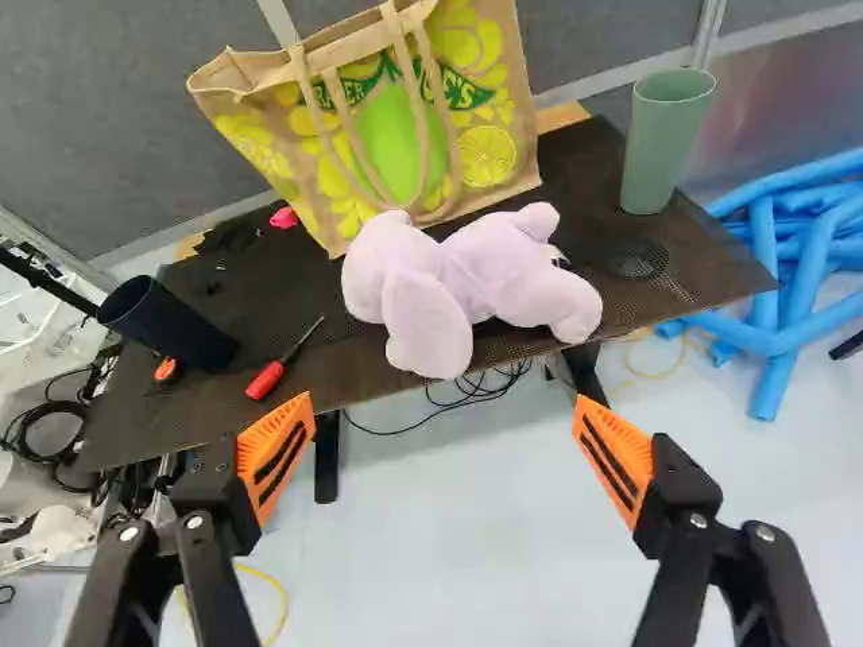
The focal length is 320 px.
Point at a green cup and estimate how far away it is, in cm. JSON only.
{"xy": [662, 142], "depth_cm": 40.3}
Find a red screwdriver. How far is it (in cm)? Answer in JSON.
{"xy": [271, 378], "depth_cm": 49.6}
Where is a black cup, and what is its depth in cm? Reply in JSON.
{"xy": [163, 324], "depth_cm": 45.4}
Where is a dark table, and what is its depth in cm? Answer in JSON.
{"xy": [641, 303], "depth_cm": 42.3}
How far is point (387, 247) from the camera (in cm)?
32.5
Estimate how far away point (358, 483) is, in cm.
104.8
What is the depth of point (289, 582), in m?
0.95
